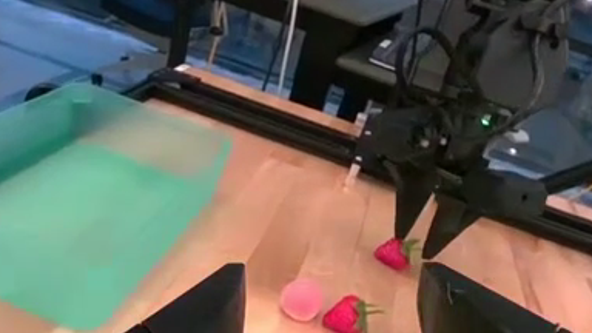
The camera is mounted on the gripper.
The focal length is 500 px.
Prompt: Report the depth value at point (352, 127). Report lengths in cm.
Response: 82.3 centimetres

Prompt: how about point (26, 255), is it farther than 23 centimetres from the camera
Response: Yep

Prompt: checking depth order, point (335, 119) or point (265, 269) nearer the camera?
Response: Point (265, 269)

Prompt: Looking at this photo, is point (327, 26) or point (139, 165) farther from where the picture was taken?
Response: Point (327, 26)

